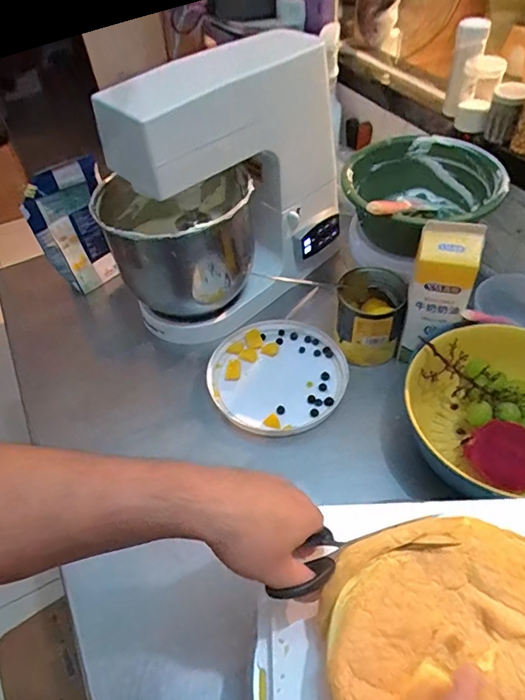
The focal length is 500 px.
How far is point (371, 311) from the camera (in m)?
0.697
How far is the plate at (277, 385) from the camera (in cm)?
75.5
